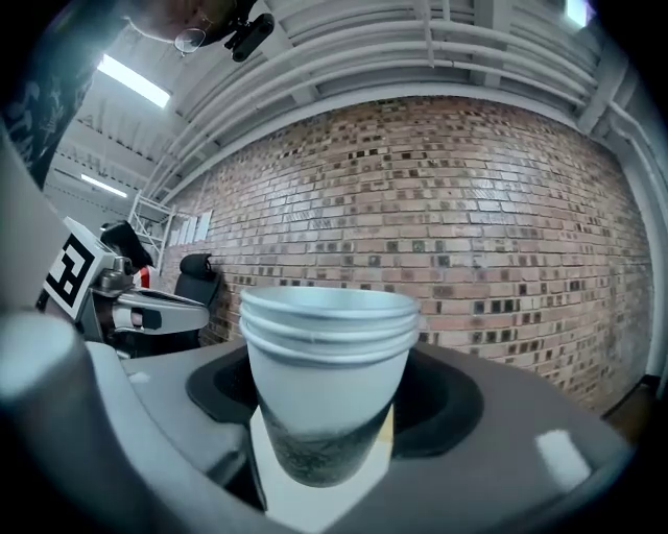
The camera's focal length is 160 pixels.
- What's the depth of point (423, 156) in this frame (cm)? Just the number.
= 59.8
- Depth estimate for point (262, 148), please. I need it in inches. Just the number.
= 41.2
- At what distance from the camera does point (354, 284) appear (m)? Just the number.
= 0.611
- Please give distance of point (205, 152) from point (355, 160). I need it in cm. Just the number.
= 209.9
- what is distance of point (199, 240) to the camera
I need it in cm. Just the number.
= 110.5
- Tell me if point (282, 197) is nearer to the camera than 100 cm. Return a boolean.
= true
